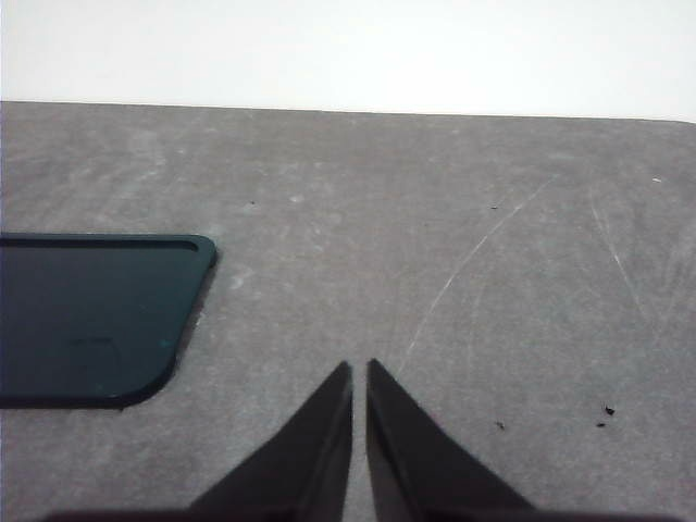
Estimate the camera's range to the spot at 177,164. Answer in centimetres. Roughly is fine. Number only.
Answer:
52
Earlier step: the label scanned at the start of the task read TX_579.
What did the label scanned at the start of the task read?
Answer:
TX_579
Does the spot at 222,212 fall at a range of less than 70 cm from the camera?
Answer:
yes
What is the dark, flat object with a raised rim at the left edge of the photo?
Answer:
A shallow tray or plate
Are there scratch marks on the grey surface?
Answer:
Yes, there are pale scratch marks on the grey surface.
Would you say the spot at 371,89 or the spot at 189,158 is farther from the camera?
Answer:
spot at 371,89
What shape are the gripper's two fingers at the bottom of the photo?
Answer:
They are long and taper to narrow points.
How far away does the flat black plate seen at 92,315 sit from the point where this was shot? Answer in centimetres. Roughly is fine. Number only.
Answer:
31
